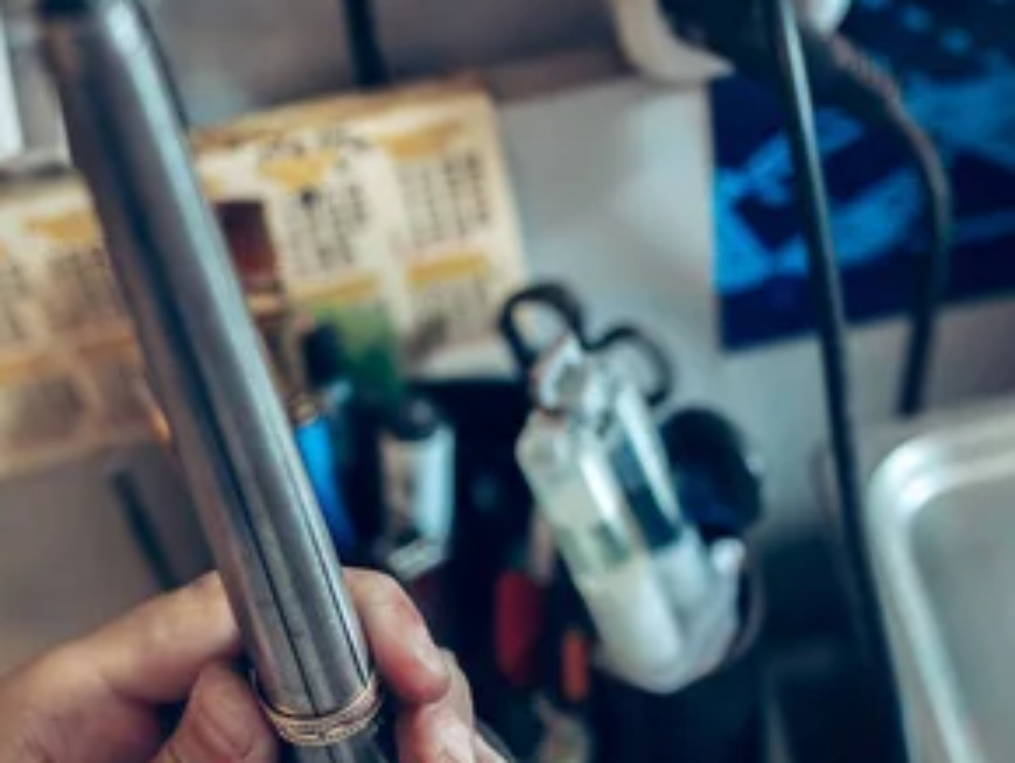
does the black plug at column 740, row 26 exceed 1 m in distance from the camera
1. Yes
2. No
2
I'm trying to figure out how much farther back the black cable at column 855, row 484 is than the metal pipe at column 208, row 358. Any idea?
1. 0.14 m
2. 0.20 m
2
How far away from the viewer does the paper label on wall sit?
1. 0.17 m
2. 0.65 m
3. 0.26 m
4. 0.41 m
2
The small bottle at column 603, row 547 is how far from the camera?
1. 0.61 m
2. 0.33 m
1
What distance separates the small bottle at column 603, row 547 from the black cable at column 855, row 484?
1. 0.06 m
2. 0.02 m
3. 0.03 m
1
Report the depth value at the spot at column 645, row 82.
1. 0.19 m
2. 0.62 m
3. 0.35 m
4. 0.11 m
2
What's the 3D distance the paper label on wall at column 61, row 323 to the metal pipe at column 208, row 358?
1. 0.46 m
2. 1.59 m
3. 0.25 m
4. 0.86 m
3
